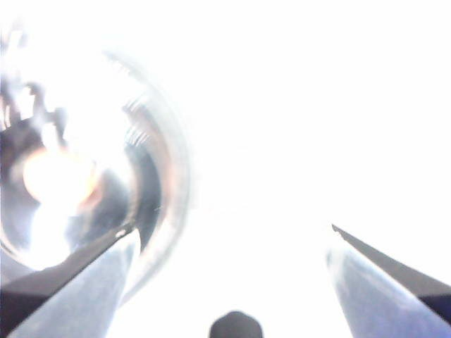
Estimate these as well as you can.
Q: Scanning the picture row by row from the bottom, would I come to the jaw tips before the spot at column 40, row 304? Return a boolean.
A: false
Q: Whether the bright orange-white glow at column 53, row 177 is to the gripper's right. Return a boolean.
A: false
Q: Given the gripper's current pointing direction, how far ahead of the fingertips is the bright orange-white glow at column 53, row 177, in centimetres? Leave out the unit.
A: 18.6
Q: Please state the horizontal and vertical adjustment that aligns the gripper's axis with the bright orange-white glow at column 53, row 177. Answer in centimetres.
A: 18.1 left, 5.4 down
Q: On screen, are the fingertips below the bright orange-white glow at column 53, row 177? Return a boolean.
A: true
